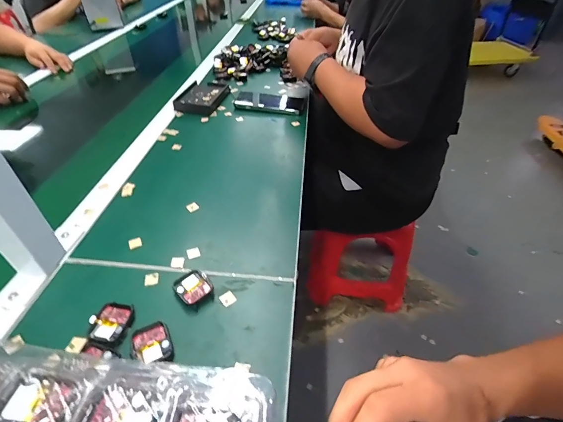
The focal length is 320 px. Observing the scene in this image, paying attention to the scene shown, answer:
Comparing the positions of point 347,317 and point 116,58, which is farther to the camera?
point 116,58

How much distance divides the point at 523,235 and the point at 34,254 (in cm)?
170.1

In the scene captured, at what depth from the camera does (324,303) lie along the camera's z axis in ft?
3.840

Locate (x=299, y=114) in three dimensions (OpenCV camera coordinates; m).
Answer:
(0.042, -0.219, 0.732)

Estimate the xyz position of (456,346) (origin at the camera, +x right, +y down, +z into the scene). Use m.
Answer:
(0.595, 0.460, 1.096)

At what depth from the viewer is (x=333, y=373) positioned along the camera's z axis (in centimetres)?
101.2

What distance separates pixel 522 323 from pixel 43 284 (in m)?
1.445

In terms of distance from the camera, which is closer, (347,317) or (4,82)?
(4,82)

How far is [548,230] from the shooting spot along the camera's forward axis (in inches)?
55.68

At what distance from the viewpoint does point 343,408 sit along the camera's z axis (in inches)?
9.49

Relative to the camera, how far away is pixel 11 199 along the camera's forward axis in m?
0.335

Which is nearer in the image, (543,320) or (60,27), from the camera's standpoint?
(543,320)

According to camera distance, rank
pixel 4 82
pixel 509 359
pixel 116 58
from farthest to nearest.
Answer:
pixel 116 58, pixel 4 82, pixel 509 359

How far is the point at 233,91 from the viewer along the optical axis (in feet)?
2.702

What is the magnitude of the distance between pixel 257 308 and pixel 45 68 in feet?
3.275

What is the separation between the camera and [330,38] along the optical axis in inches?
32.25

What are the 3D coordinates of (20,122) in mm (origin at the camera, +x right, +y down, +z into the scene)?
(-648, -220, 797)

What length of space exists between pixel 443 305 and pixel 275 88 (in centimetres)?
99.1

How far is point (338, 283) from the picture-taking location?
3.655ft

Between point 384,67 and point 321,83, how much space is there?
5.85 inches

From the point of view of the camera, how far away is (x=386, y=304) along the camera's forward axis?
1193 millimetres

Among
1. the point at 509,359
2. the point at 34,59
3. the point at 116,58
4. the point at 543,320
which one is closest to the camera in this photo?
the point at 509,359

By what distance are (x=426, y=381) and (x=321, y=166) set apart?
0.598m
